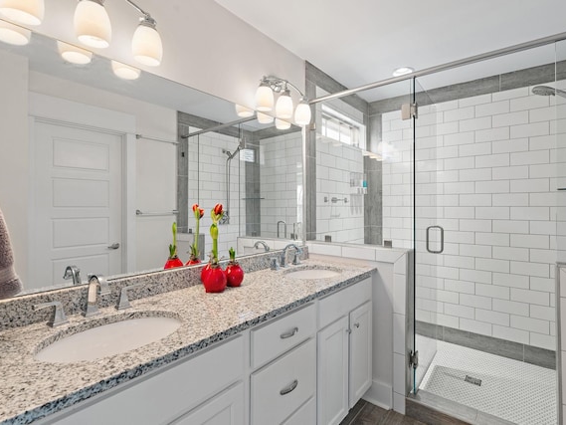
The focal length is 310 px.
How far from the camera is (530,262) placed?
8.51 ft

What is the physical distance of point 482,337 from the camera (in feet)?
9.22

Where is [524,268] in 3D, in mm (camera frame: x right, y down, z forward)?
(2080, 479, 2622)

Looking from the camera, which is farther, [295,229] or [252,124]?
[295,229]

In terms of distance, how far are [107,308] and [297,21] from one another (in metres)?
1.99

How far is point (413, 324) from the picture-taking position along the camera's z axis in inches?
80.0

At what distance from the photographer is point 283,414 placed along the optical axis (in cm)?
133

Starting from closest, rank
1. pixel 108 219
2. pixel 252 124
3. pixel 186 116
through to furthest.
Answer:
pixel 108 219 → pixel 186 116 → pixel 252 124

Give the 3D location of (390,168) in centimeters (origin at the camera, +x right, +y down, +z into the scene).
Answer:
(105, -43, 301)

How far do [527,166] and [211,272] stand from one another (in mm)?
2753

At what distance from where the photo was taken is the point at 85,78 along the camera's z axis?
132cm

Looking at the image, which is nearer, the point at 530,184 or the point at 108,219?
the point at 108,219

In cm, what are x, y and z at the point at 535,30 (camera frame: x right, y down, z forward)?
(174, -126, 210)

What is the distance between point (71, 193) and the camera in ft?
4.19

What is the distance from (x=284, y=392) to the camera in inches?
52.8

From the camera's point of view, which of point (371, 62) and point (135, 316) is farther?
point (371, 62)

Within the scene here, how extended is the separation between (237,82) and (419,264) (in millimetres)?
1718

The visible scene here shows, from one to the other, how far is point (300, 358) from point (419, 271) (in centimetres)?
112

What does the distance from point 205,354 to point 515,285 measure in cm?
282

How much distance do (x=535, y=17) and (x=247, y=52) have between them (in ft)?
6.15

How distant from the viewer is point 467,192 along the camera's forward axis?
2900mm

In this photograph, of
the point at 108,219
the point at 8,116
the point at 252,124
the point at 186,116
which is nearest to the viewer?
the point at 8,116

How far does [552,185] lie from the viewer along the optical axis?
2.49 metres
